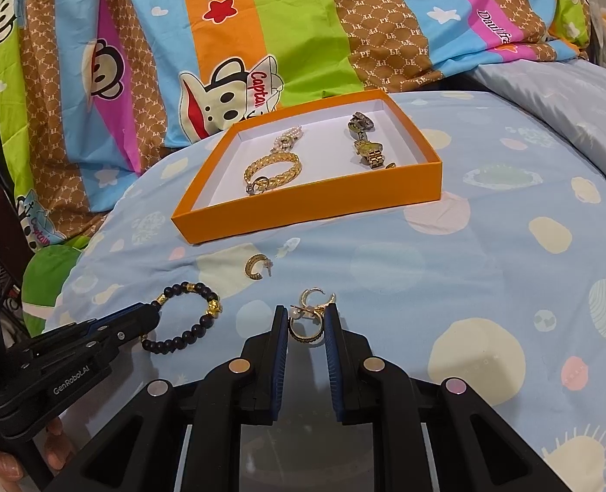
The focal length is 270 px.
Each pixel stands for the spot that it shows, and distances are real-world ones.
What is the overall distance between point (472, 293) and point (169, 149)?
55.6 centimetres

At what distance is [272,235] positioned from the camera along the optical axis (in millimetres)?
195

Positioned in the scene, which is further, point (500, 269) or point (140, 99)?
point (140, 99)

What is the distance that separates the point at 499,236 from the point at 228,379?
0.537 ft

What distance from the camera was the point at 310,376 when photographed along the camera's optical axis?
117mm

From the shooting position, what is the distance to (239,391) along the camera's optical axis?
0.069 m

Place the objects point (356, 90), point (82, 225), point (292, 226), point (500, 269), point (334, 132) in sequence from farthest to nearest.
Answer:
point (82, 225)
point (356, 90)
point (334, 132)
point (292, 226)
point (500, 269)

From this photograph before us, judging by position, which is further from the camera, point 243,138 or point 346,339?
point 243,138

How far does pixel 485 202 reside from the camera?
155 mm

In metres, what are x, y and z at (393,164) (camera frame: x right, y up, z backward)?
(0.075, 0.068, -0.206)

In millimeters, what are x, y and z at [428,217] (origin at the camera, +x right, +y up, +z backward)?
(82, 19, -161)

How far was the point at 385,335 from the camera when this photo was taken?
12.0cm

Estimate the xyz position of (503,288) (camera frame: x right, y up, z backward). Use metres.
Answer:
(0.106, -0.022, -0.112)

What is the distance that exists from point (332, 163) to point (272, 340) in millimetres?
191

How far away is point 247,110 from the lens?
1.448 feet

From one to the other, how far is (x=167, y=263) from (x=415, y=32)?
0.516 meters

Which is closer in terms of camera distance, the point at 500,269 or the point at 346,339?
the point at 346,339

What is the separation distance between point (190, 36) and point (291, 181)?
16.75 inches

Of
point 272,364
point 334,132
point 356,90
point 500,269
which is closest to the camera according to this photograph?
point 272,364

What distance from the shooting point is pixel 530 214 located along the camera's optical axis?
0.440 ft

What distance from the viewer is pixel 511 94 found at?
0.800 ft

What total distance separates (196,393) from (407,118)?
0.807ft

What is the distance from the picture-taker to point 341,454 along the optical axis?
87 mm
